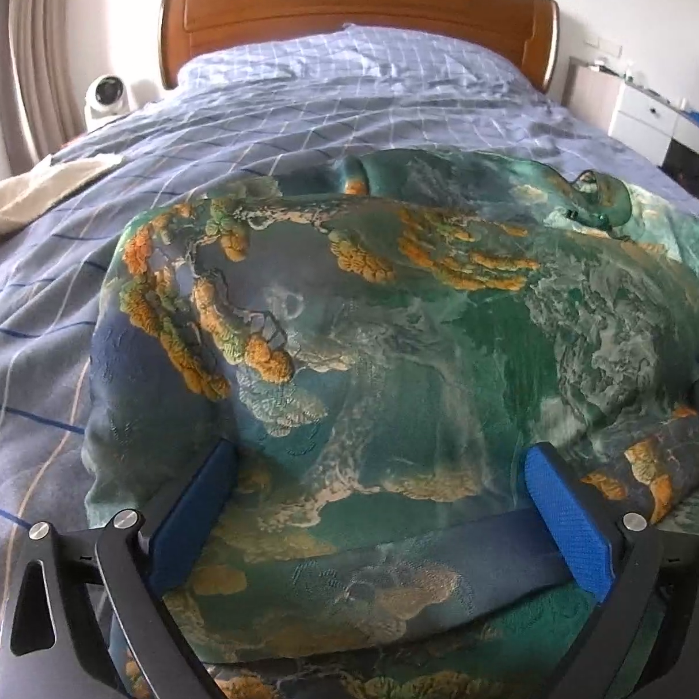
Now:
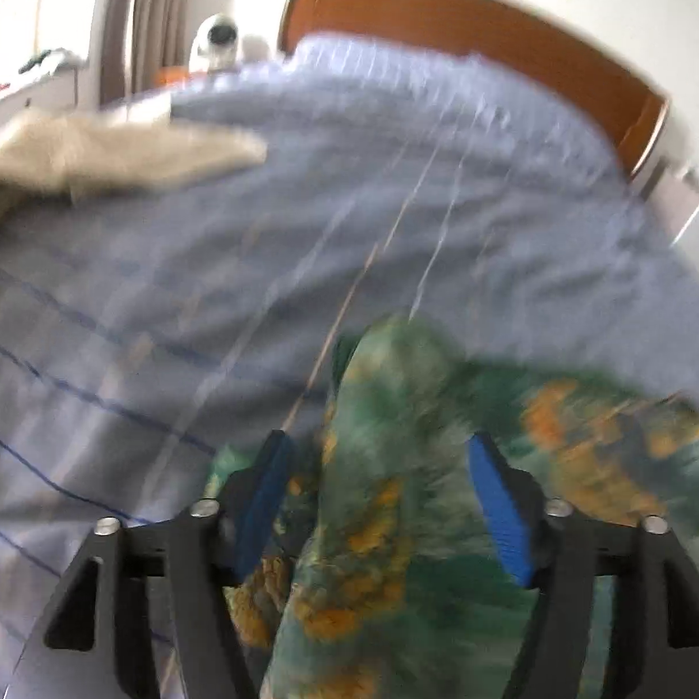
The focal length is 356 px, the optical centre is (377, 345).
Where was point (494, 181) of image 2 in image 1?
[375, 110]
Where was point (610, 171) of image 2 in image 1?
[519, 85]
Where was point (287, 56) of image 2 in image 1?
[173, 89]
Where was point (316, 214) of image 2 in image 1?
[151, 187]
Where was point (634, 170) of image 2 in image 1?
[545, 80]
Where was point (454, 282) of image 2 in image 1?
hidden
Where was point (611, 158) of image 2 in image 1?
[516, 74]
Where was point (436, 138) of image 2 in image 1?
[312, 99]
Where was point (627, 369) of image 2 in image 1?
hidden
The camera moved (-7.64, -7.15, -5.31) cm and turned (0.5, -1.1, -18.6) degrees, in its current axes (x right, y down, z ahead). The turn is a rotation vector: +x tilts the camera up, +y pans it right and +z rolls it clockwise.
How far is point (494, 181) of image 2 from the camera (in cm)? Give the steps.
Match in image 1: (375, 110)
Lens distortion: too large to triangulate
Estimated depth ≈ 54.0 cm
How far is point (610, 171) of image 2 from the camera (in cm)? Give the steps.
Match in image 1: (519, 85)
Lens distortion: too large to triangulate
Estimated depth ≈ 102.1 cm
